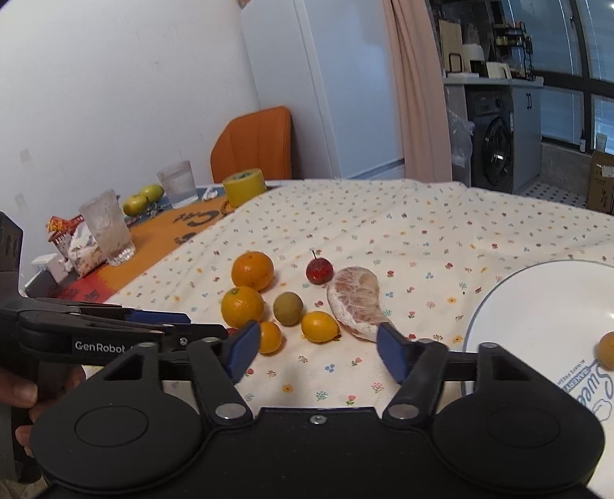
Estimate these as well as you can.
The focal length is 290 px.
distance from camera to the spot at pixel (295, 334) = 23.2 centimetres.
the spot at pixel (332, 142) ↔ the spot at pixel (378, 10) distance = 60.0 centimetres.
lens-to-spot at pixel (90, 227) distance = 41.3 centimetres.
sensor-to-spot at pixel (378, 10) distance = 82.9 centimetres.
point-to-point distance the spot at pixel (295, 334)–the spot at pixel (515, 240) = 25.3 centimetres.
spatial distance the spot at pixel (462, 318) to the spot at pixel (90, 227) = 55.2 centimetres.
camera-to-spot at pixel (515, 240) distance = 26.5 centimetres.
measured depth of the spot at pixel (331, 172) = 103.6 centimetres.
